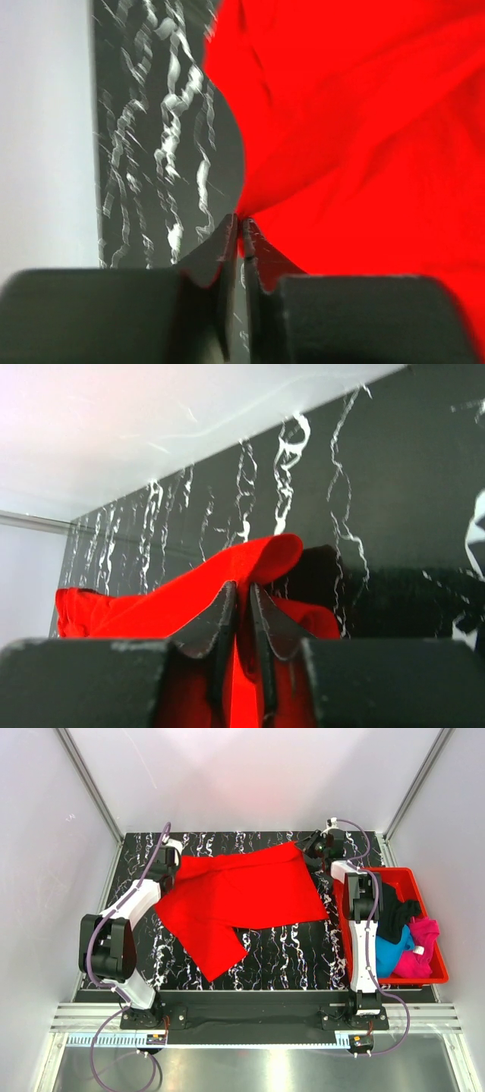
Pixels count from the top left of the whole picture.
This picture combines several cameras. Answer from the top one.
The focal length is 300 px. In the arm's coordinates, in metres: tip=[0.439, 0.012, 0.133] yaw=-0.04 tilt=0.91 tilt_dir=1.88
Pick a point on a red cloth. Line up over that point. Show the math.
Red cloth: pixel (365, 137)
Where the gripper would land: (293, 204)
Offset right in the image: about 0.055 m
Offset up in the image: about 0.054 m
Image right, in the arm's axes = (cos(yaw), sin(yaw)) = (cos(-0.04), sin(-0.04)) = (0.999, -0.040)
Image up, in the arm's axes = (-sin(yaw), cos(yaw)) = (0.040, 0.999)
Move = offset right * image right + offset up * image up = 0.055 * (0.999, -0.040) + 0.054 * (0.040, 0.999) = (0.057, 0.052) m
Goal = tip + move = (0.439, 0.012) + (0.057, 0.052) = (0.496, 0.064) m
Length of the move = sqrt(0.057^2 + 0.052^2) = 0.077 m
Lined up already (within 0.02 m)? 0.077 >= 0.02, so no
